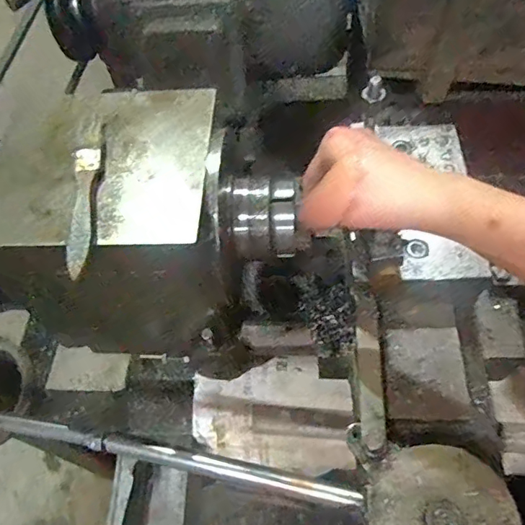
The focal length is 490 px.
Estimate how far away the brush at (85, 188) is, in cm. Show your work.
Edges: (88, 119), (76, 279)
Real span parallel to the image plane ≈ 11.6 cm
Apparent span = sqrt((88 - 76)^2 + (279 - 119)^2) = 160 px
Depth = focal length * real span / apparent span = 490 * 11.6 / 160 = 35.5 cm
